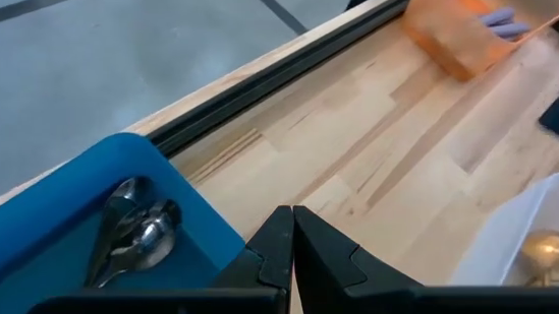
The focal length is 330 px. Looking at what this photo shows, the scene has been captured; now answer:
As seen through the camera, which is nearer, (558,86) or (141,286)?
(141,286)

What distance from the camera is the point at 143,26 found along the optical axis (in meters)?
1.465

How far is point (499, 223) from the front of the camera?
0.958 feet

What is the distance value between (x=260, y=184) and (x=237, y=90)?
0.090 metres

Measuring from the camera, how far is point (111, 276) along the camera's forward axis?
207mm

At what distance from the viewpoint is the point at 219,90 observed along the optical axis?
0.974 ft

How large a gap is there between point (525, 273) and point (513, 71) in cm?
26.3

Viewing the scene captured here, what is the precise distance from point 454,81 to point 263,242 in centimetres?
39.6

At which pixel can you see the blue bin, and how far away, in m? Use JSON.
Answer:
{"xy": [48, 223], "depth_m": 0.203}

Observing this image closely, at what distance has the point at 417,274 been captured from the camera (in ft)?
0.888

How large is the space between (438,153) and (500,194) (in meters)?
0.071

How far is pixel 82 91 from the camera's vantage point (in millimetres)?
1243

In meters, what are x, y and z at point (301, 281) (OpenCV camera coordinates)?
(0.006, 0.033, 0.087)

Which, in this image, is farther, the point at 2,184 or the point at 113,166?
the point at 2,184

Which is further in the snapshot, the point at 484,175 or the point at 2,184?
the point at 2,184

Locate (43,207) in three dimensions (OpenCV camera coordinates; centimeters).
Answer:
(-14.2, 3.0, 18.9)

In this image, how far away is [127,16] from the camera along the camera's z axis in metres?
1.474

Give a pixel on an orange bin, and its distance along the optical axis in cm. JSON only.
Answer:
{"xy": [465, 24], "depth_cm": 35.7}

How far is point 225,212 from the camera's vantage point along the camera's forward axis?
0.256 meters
